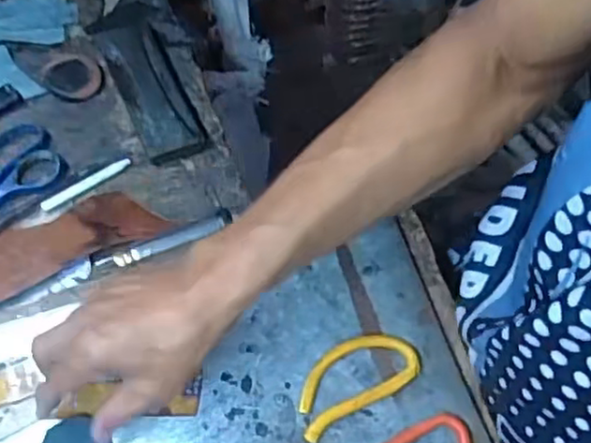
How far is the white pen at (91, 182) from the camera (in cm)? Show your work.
Opposite edges: (41, 211), (130, 158)
Physical size parallel to the image plane ≈ 9.0 cm
Size in the image = √((130 - 41)² + (211 - 158)²) = 104 px
Focal length ≈ 660 px
Depth = focal length · physical size / size in the image = 660 · 9.0 / 104 = 57.1 cm
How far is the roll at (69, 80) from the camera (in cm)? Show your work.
Opposite edges: (41, 78), (105, 78)
Physical size parallel to the image plane ≈ 6.1 cm
Size in the image = 105 - 41 = 64 px
Depth = focal length · physical size / size in the image = 660 · 6.1 / 64 = 62.9 cm
